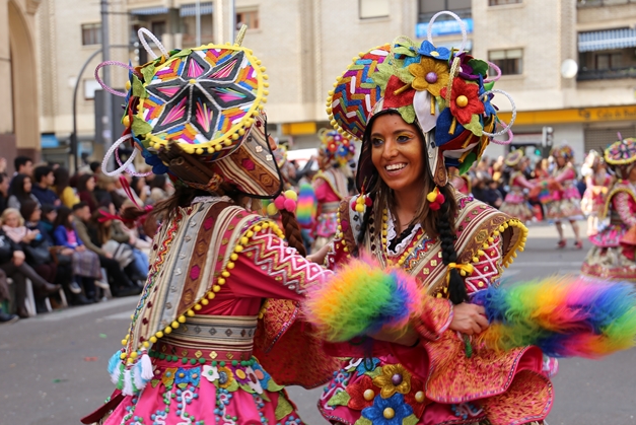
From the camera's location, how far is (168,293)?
315 cm

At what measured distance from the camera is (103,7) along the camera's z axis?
16854mm

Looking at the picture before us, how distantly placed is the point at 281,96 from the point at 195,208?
37675mm

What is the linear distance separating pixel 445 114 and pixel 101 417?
1.64 metres

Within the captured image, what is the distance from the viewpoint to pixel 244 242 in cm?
309

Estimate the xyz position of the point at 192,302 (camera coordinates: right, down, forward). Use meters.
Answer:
(-0.42, 0.30, 3.10)

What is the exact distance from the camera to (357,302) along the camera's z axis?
2.77 meters

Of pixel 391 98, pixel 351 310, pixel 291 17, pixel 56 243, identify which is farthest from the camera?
pixel 291 17

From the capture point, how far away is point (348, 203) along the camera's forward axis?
3.61 meters

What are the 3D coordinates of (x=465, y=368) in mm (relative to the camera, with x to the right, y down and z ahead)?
(497, 528, 3118)

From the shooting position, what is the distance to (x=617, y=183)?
9303 mm

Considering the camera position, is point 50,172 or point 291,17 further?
point 291,17

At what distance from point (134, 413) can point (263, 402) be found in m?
0.44

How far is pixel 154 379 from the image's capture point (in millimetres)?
3136

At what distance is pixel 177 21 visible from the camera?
143ft

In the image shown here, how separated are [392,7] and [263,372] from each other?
3632 centimetres

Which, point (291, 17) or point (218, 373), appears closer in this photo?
point (218, 373)

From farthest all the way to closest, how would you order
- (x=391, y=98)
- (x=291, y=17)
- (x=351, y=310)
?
(x=291, y=17) > (x=391, y=98) > (x=351, y=310)

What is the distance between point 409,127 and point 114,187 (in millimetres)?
11184

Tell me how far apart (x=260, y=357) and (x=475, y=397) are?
894 mm

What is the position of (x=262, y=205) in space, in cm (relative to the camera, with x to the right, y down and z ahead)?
(-21, -3, 348)

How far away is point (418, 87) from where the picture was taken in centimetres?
320

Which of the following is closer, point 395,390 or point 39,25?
point 395,390
